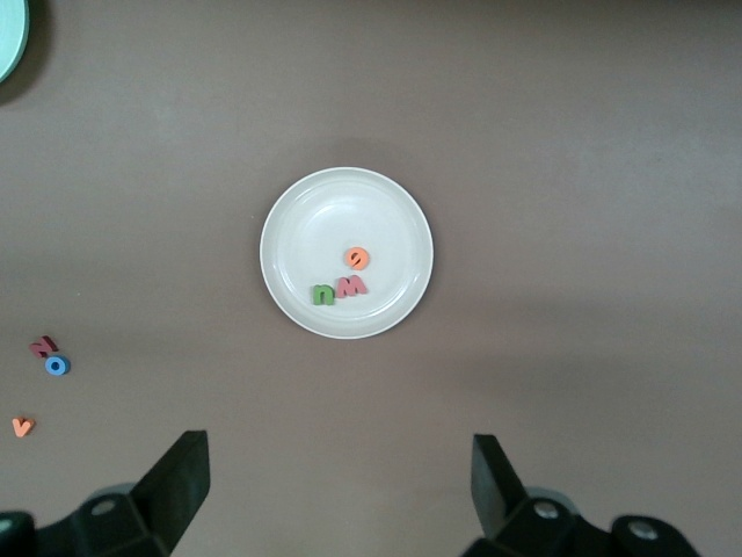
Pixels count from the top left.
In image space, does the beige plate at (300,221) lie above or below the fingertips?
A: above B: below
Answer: A
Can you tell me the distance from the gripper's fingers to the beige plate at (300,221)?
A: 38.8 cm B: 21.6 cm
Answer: A
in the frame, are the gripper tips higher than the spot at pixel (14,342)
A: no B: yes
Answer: A
